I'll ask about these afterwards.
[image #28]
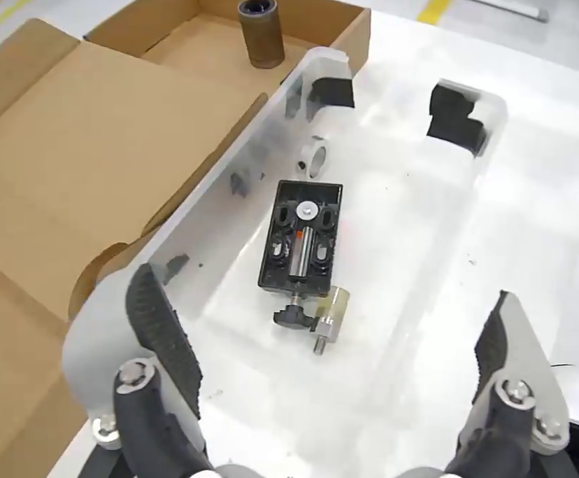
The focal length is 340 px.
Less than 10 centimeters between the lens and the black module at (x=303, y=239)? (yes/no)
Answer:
no
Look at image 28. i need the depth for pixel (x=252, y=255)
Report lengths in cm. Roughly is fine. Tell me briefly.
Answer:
Depth: 34 centimeters.
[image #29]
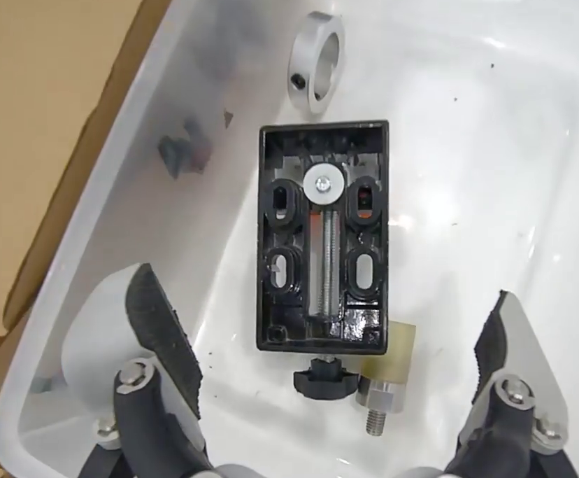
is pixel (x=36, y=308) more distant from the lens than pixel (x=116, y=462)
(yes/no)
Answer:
yes
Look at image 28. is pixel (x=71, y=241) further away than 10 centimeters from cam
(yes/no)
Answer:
yes
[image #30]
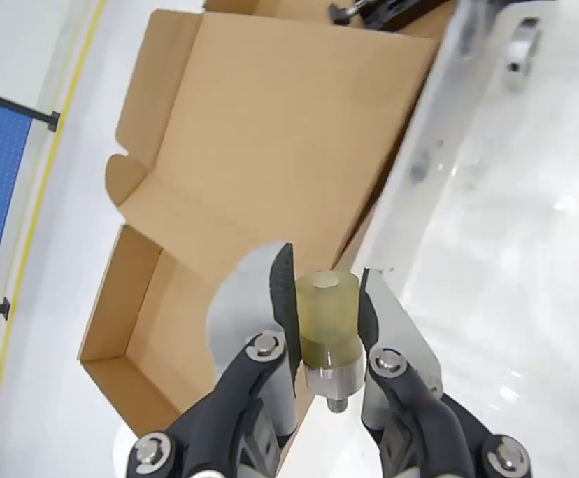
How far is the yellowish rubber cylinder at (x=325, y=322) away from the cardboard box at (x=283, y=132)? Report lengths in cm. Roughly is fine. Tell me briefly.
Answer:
About 26 centimeters apart.
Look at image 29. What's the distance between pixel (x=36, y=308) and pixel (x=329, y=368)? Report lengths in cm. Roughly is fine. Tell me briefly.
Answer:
Straight line: 12 centimeters.
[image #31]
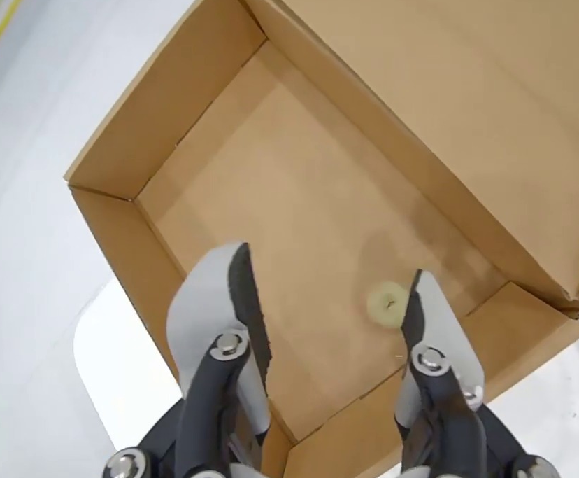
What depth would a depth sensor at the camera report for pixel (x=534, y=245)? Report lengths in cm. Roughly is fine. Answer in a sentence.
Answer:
Its depth is about 14 centimeters.
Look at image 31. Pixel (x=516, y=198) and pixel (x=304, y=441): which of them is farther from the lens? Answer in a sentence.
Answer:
It's pixel (x=304, y=441).
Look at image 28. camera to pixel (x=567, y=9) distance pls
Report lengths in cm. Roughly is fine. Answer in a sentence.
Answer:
The depth is 167 centimeters.
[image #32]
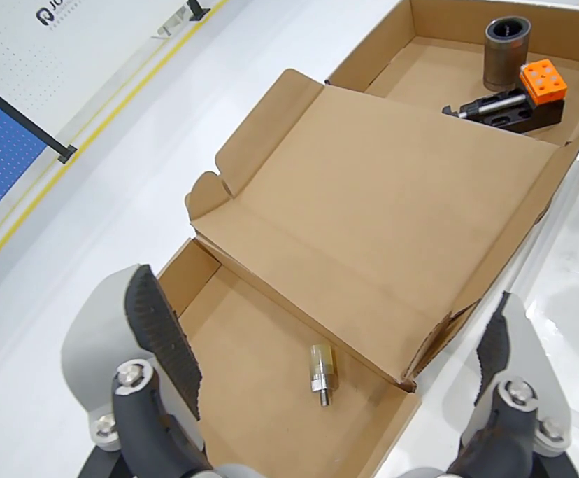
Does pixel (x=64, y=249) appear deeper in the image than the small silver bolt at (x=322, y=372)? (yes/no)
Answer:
yes
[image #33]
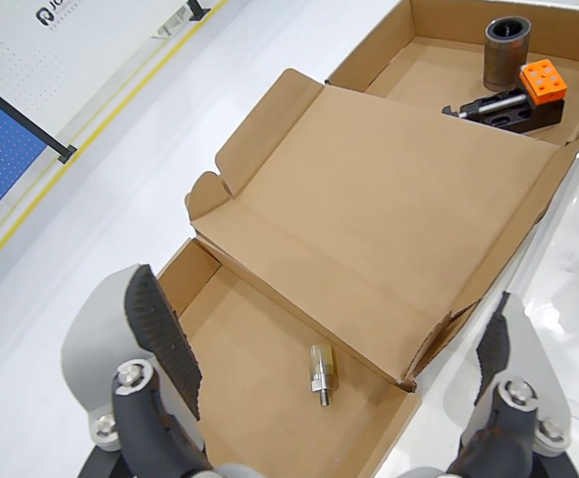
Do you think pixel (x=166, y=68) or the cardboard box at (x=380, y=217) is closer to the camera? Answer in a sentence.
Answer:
I'd say the cardboard box at (x=380, y=217).
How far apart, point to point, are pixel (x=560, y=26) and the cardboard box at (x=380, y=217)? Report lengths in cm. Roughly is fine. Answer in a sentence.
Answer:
My estimate is 36 centimeters.
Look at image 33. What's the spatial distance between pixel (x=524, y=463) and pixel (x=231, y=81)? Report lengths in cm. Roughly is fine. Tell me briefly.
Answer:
Somewhere around 227 centimeters.
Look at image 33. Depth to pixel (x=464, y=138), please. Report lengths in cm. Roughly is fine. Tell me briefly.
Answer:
35 centimeters or so.
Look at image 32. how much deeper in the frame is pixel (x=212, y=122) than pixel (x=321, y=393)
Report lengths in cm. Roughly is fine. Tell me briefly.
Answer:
Something like 162 centimeters.
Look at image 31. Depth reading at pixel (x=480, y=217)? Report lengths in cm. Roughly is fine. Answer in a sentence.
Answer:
I'd say 17 centimeters.
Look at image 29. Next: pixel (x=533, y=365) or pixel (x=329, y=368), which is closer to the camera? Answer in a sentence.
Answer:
Pixel (x=533, y=365) is nearer.
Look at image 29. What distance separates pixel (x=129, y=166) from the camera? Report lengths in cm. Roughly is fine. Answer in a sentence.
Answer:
The depth is 14 centimeters.
